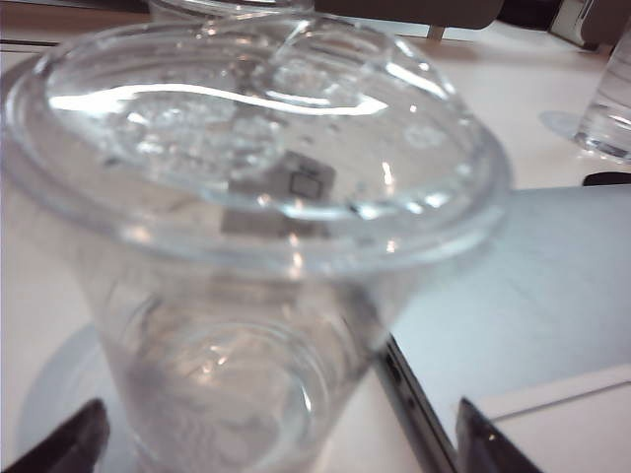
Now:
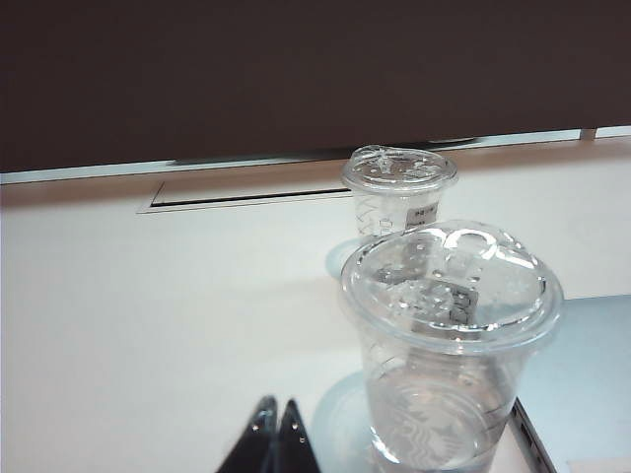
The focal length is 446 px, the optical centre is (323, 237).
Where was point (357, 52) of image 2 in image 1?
out of view
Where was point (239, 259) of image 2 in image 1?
out of view
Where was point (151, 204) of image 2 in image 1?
out of view
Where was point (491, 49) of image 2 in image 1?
out of view
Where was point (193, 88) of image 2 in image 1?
out of view
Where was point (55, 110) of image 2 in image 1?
out of view
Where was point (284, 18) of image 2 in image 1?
out of view
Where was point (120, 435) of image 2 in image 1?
out of view
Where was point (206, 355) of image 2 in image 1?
out of view
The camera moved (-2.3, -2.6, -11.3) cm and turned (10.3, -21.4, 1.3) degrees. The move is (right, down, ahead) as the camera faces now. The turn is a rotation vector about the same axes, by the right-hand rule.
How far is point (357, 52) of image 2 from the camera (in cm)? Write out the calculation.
Same point in image 1: out of view, so can't triangulate
Depth by eye ~ 62.6 cm
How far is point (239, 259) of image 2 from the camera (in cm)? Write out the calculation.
Same point in image 1: out of view, so can't triangulate
Depth by eye ~ 46.8 cm
